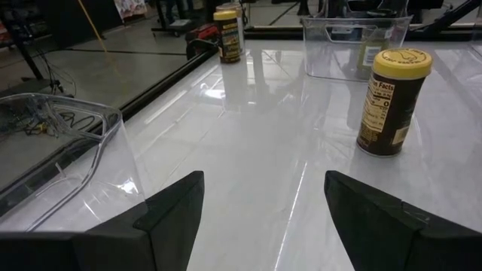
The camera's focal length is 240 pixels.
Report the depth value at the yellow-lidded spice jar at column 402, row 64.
21.8 cm
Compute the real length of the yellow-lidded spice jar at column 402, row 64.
11.4 cm
